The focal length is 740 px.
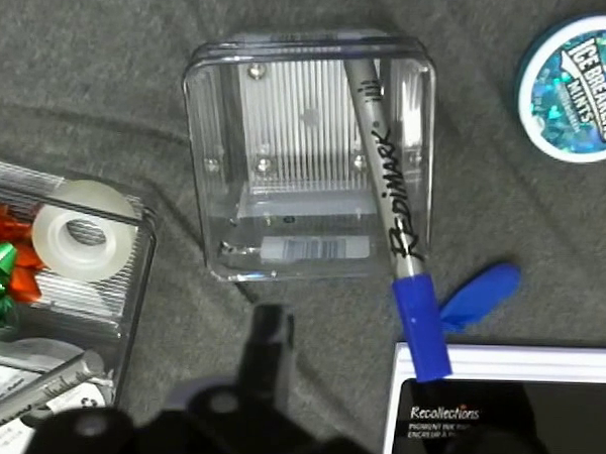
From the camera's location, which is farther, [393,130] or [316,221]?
[316,221]

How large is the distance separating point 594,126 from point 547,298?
118 mm

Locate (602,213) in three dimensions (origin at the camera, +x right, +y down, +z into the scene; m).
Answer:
(0.177, -0.008, 0.426)

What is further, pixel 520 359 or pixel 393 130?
pixel 520 359

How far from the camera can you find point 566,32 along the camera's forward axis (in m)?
0.365

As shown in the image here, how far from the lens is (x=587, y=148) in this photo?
391 mm

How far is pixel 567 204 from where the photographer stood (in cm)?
42.3

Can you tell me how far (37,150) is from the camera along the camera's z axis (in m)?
0.419

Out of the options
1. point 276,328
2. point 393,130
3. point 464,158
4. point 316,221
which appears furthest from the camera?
point 464,158

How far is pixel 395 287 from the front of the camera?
31.8 centimetres

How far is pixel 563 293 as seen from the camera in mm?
449

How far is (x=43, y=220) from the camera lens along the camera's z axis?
16.58 inches

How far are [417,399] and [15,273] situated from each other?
253 millimetres

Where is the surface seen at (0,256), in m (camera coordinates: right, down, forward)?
(-0.159, 0.016, 0.405)

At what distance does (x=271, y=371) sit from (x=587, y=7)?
1.056 ft

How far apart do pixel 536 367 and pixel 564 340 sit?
0.025 metres

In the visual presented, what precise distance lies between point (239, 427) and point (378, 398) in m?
0.391

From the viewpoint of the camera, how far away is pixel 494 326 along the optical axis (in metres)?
0.461

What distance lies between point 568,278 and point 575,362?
6.0 centimetres

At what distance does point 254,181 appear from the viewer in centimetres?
40.8

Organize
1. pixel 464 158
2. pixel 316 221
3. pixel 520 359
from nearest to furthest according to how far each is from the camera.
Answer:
pixel 316 221, pixel 464 158, pixel 520 359

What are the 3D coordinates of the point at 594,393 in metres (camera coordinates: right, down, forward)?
(0.192, 0.110, 0.472)

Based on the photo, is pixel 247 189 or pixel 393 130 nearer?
pixel 393 130
